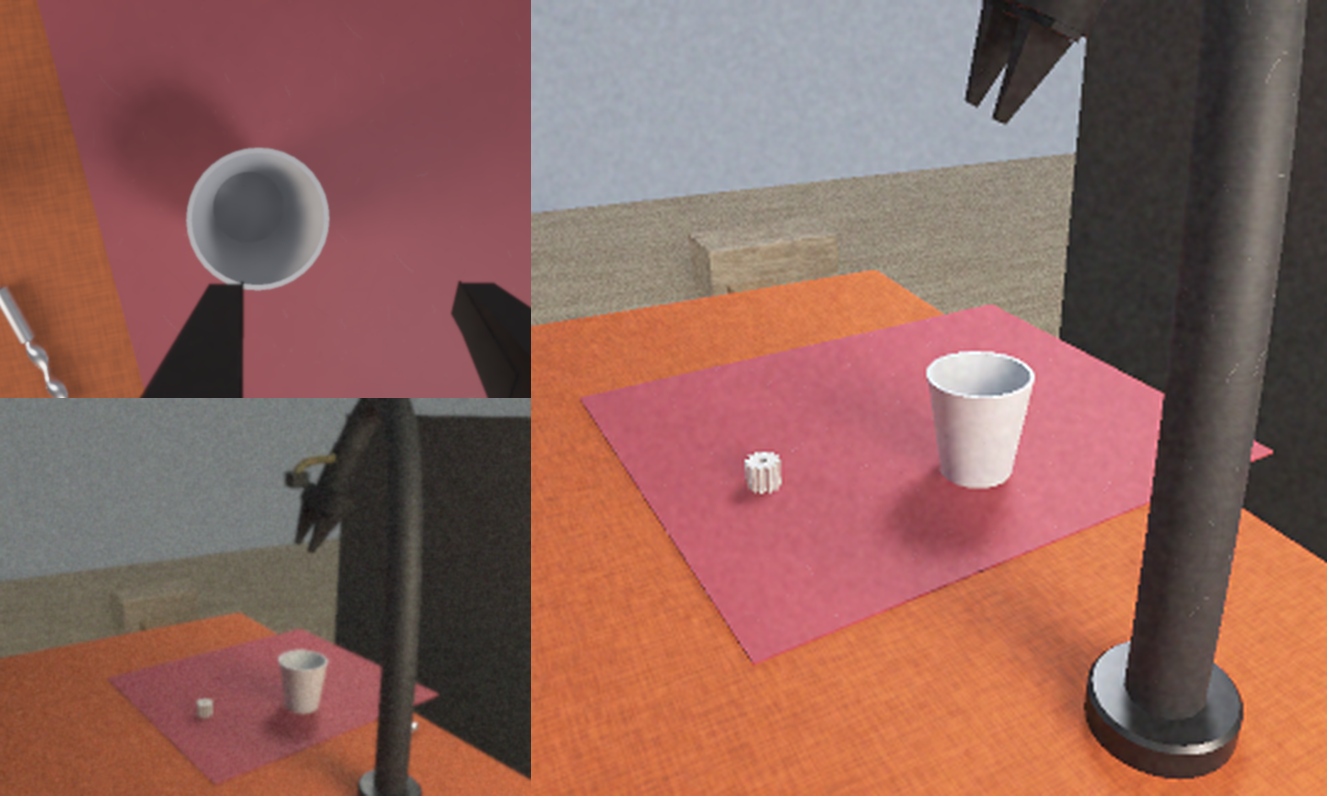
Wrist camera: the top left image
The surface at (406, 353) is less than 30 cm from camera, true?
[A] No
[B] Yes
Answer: [A]
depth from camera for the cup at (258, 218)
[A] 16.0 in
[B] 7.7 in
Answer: [A]
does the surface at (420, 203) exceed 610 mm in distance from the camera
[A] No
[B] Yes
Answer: [A]
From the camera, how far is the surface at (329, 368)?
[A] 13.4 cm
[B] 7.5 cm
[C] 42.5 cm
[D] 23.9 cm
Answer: [C]
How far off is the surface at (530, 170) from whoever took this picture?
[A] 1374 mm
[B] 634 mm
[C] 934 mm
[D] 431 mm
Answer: [D]
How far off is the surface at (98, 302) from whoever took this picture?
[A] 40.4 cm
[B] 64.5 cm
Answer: [A]
